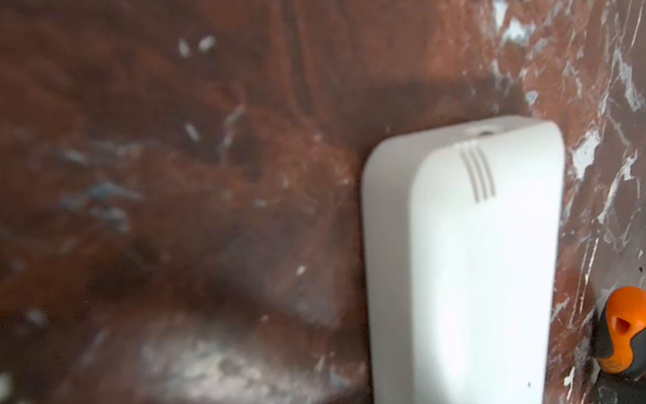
Who is nearer to the camera, the surface at x=510, y=250 or the screwdriver at x=626, y=330?
surface at x=510, y=250

Who is nearer to the camera, the surface at x=230, y=0 or the surface at x=482, y=119?
surface at x=230, y=0

How far away from the viewer does the surface at x=511, y=340 sit? Use inches. Just the number.
3.4

Distance of the surface at x=345, y=207 from the lens? Use inches. Just the number.
3.0

Judging from the image, how far is the surface at x=511, y=340 from the screwdriver at x=626, y=330? Use inches. Just the number.
4.7

Estimate the real-world distance between the surface at x=230, y=0 and the surface at x=510, y=250. Use inches. Just the number.
2.4

For this image, is the surface at x=282, y=188 less than 5.5 in away from the camera? (yes/no)
yes

